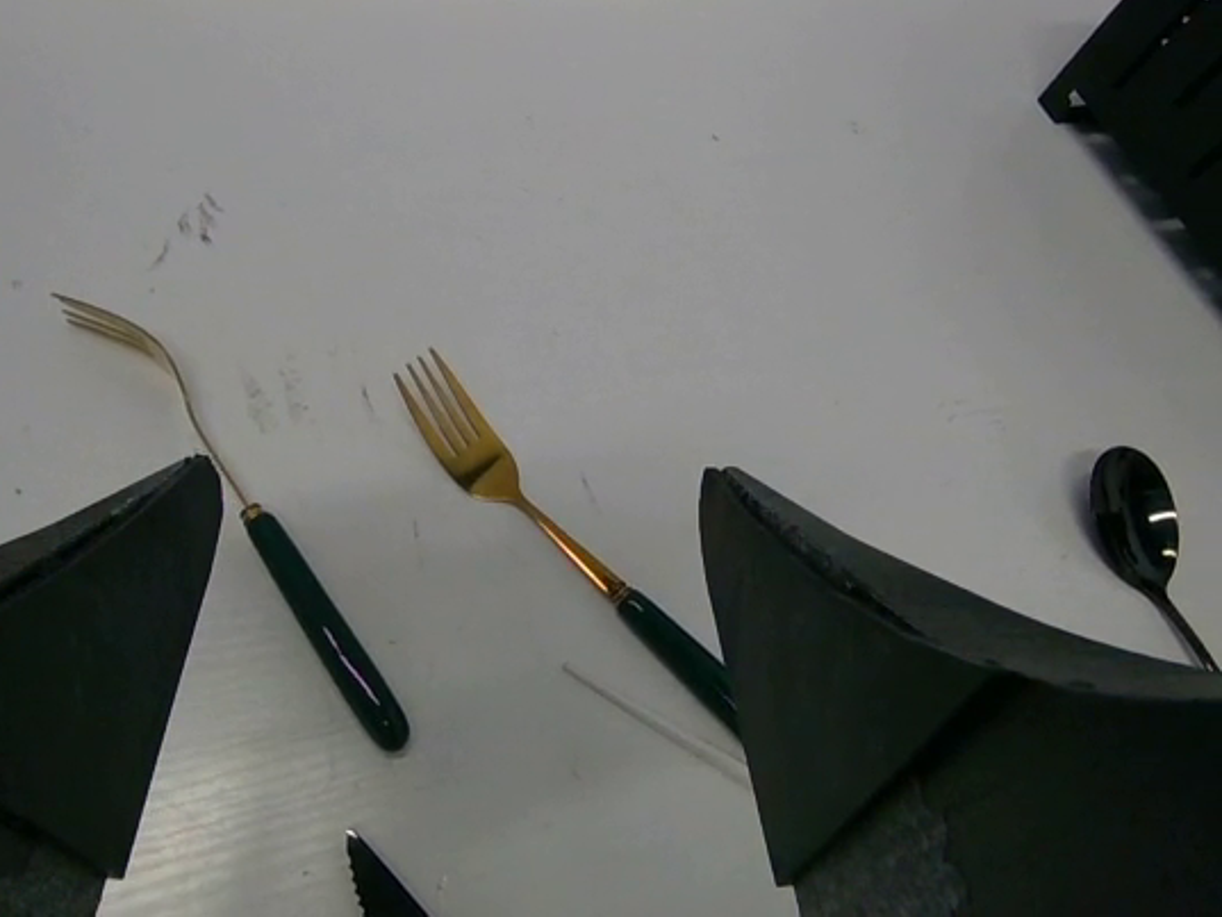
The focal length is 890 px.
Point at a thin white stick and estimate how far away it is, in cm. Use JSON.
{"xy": [699, 747], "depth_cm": 27.8}
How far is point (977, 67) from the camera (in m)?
0.503
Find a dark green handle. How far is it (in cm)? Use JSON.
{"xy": [344, 656], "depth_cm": 26.7}
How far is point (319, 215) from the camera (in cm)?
36.6
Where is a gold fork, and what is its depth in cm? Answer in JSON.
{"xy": [465, 444], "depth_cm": 31.7}
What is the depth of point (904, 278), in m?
0.402
